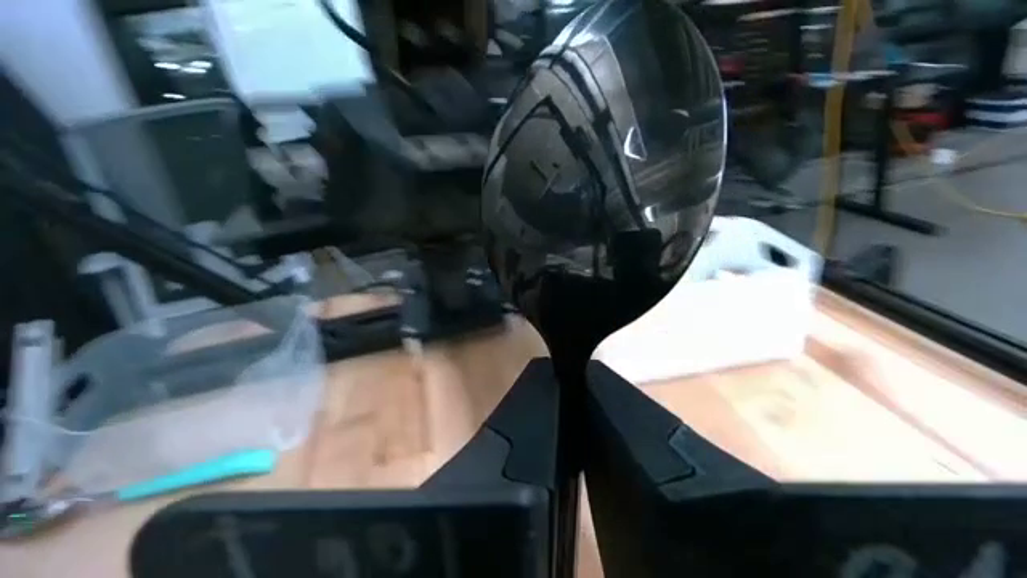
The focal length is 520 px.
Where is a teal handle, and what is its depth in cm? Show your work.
Location: (251, 463)
Edges: (118, 490), (277, 457)
Span in the image = √((277 − 118)² + (490 − 457)²) = 162 px
True span ≈ 11.7 cm
Depth = focal length × true span / span in the image = 520 × 11.7 / 162 = 37.6 cm
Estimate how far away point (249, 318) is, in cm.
50.6
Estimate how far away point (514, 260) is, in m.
0.10
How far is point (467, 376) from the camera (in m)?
0.48
